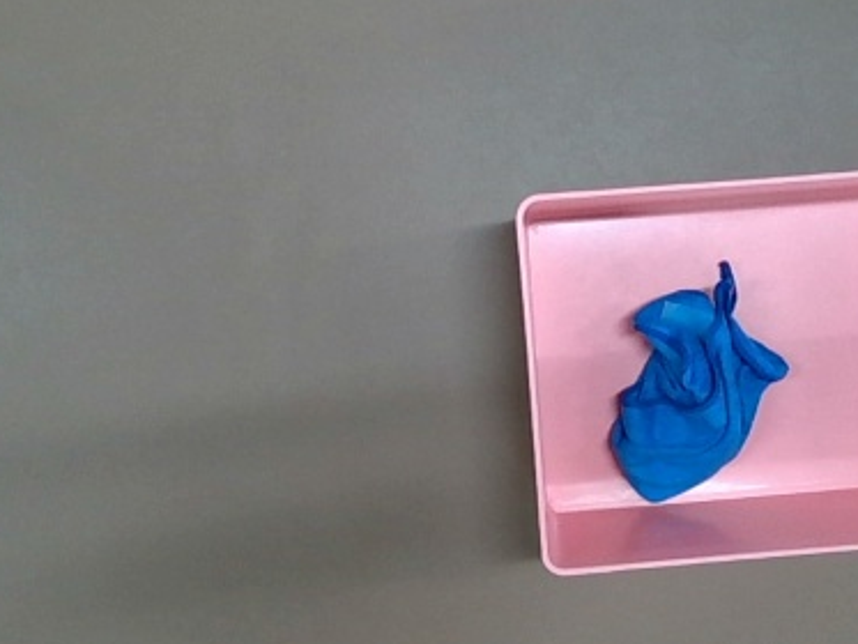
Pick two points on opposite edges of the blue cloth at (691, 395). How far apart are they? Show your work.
Real size: about 12.4 cm
Edge pixels: (642, 310), (729, 459)
Size in the image = sqrt((729 - 642)^2 + (459 - 310)^2) = 173 px
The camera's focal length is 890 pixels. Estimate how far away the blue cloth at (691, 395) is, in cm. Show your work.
Depth = focal length * real size / size in the image = 890 * 12.4 / 173 = 63.8 cm
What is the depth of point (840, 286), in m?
0.643
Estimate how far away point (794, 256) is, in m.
0.640
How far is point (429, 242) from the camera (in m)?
0.637
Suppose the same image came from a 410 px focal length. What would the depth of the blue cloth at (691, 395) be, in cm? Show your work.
Depth = focal length * real size / size in the image = 410 * 12.4 / 173 = 29.4 cm
